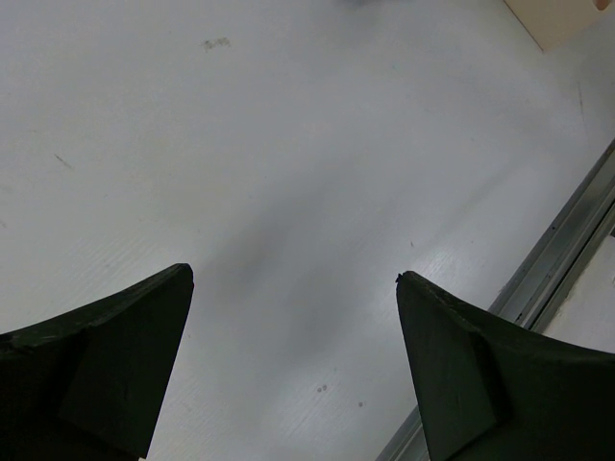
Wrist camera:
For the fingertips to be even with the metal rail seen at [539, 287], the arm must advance 14 centimeters.
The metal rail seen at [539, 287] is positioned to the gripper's right.
